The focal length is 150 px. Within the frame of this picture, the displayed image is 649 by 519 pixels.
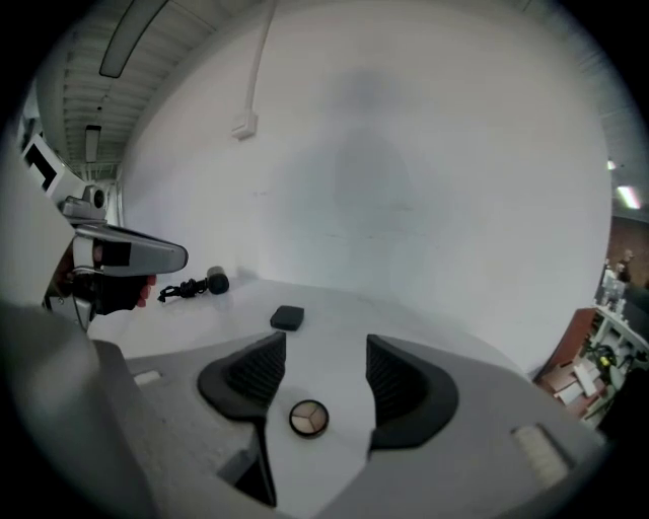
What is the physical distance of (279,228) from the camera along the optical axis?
1.620 ft

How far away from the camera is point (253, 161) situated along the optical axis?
0.457 metres

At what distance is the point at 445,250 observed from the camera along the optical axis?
1.214 feet

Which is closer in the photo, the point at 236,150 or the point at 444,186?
the point at 444,186

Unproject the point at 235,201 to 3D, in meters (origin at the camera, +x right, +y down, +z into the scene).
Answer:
(-0.353, -0.221, 0.517)

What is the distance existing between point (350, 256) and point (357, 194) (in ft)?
0.596

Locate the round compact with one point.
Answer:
(309, 417)

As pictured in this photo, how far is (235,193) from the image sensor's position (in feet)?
1.667

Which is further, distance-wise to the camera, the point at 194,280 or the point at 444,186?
the point at 194,280

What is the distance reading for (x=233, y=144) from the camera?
1.502 feet

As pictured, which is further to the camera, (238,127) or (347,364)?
(238,127)

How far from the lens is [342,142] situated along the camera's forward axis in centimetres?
37.2

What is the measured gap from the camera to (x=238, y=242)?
560mm

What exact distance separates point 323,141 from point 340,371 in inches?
21.89

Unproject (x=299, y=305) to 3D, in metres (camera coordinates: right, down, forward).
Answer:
(-0.077, 0.128, 0.407)

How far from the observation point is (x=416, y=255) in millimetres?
398

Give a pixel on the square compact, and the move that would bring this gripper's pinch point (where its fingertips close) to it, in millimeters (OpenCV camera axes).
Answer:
(286, 318), offset (-85, 81, 216)

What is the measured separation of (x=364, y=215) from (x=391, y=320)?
28.7cm

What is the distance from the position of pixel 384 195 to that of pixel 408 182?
0.072 metres
